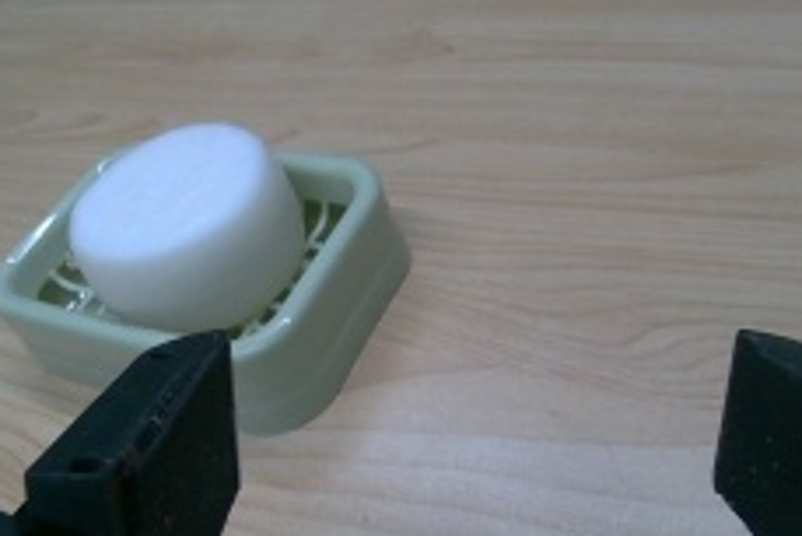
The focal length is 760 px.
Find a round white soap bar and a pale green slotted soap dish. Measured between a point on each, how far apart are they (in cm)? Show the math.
Round white soap bar: pixel (187, 218), depth ≈ 20.8 cm
Pale green slotted soap dish: pixel (351, 310), depth ≈ 22.2 cm
Difference in the image plane ≈ 5.0 cm
Depth difference = 22.2 - 20.8 = 1.4 cm
Total distance = √(difference in the image plane² + depth difference²) = √(5.0² + 1.4²) = 5.2 cm
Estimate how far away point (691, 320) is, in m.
0.209
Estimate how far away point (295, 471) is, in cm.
20.9
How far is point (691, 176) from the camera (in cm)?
24.4
